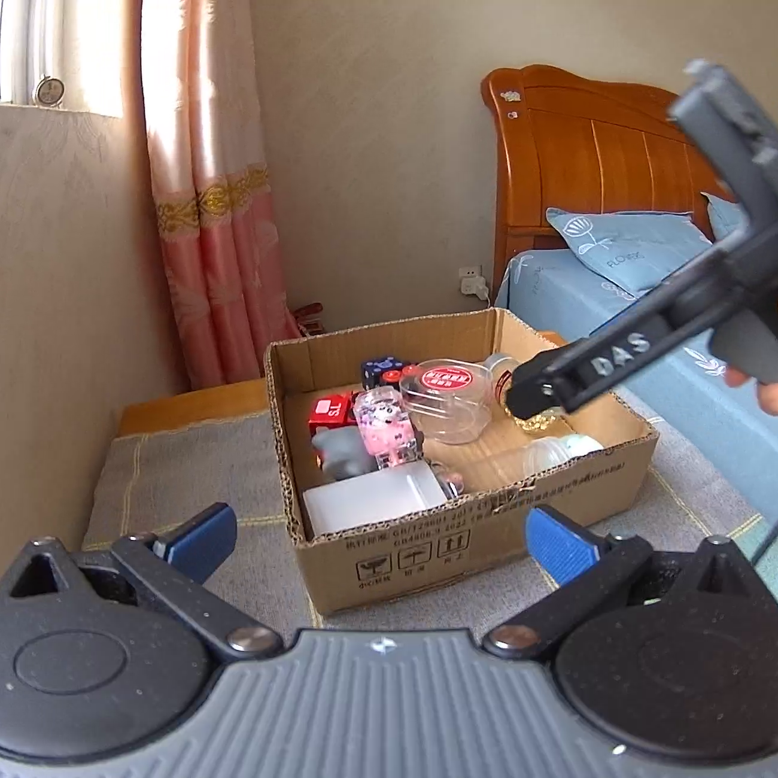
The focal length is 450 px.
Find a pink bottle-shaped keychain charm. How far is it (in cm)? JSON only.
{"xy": [386, 428], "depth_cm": 28.8}
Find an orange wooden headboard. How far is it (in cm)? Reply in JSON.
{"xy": [579, 144], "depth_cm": 118.1}
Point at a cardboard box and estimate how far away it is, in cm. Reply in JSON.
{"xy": [472, 533], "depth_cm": 25.0}
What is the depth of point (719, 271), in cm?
11.8
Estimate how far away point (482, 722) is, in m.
0.04
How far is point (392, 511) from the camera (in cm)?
25.9
